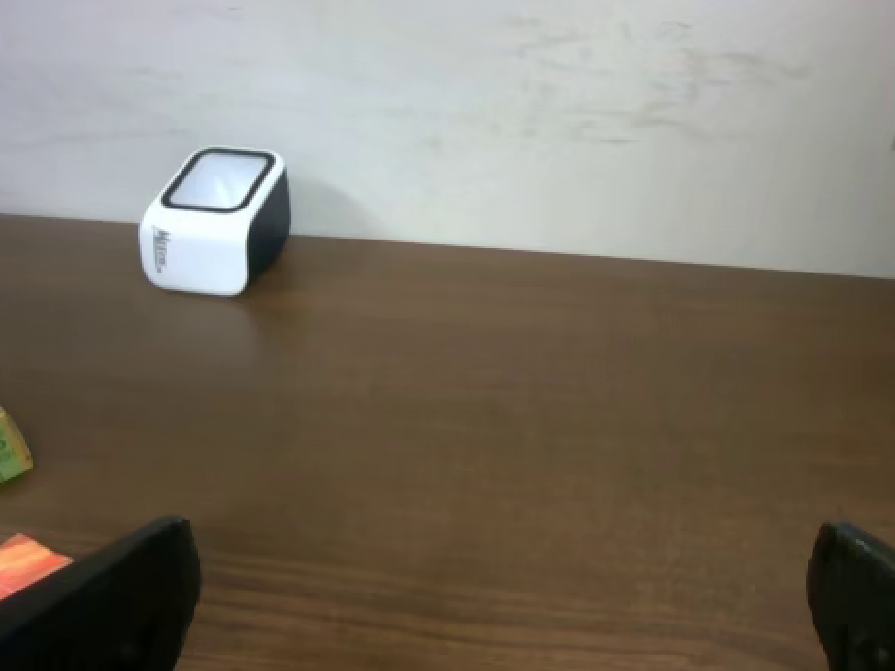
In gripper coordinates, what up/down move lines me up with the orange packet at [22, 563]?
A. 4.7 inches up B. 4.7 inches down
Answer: B
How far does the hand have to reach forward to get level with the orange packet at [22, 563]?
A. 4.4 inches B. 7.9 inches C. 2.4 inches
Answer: A
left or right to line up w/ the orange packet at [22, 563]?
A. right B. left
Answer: B
